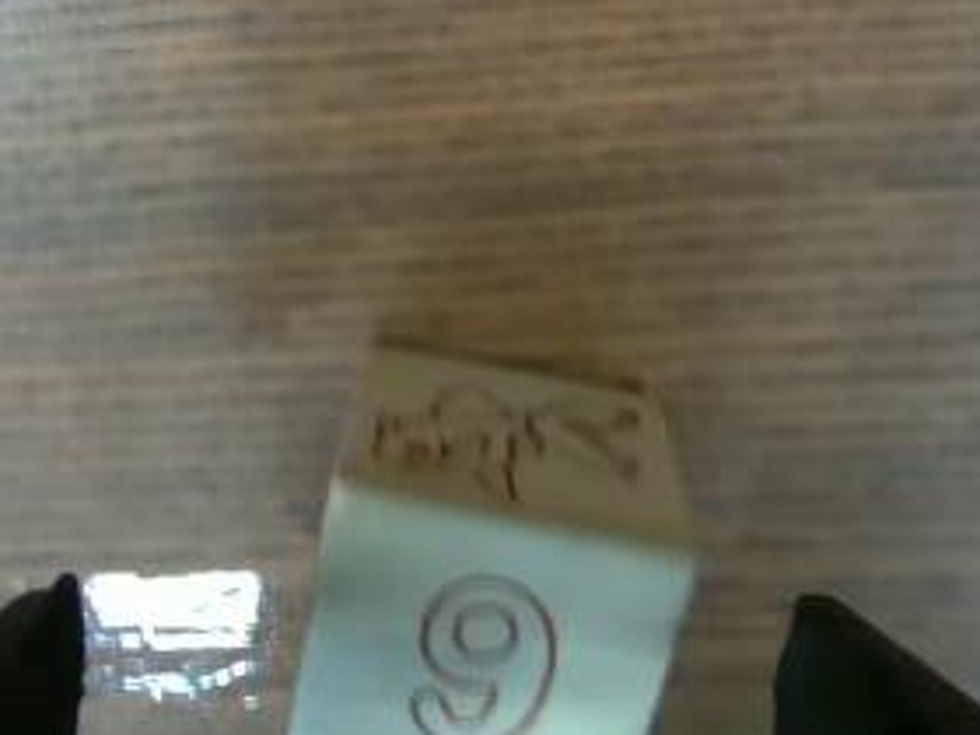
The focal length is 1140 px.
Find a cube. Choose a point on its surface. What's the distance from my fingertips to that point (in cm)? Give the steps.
Where the fingertips would meet: at (427, 650), depth: about 9.5 cm
Cube: at (505, 516), depth: about 9.0 cm
Ahead = object depth - fingertip depth = 9.0 - 9.5 = -0.5 cm
Right of the fingertips: about 0.6 cm
Down from the fingertips: about -1.2 cm
Total distance = sqrt(ahead^2 + right^2 + down^2) = sqrt((-0.5)^2 + 0.6^2 + (-1.2)^2) = 1.4 cm
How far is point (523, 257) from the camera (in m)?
0.114
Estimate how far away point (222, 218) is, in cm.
11.5
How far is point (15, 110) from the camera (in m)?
0.113
